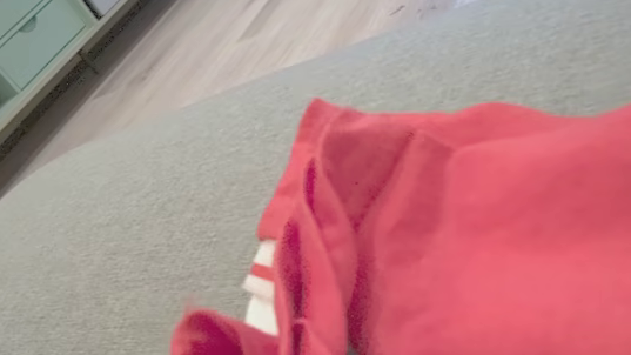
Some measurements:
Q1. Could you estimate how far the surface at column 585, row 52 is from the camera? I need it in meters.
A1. Estimated at 0.205 m.

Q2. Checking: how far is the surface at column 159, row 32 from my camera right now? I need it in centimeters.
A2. That's 241.0 cm.

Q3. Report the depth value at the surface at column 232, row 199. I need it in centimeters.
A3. It's roughly 24.6 cm from the lens.

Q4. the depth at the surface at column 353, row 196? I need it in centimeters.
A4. Around 13.6 cm.

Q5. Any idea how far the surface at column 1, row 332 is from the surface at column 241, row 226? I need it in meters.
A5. They're about 0.145 m apart.

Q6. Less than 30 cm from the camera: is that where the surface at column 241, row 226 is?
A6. yes

